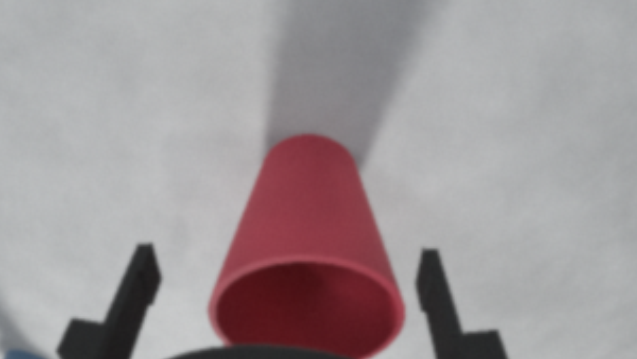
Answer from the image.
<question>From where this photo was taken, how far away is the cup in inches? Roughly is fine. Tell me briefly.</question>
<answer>The cup sits about 6 inches away.</answer>
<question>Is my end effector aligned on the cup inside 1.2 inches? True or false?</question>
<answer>True.</answer>
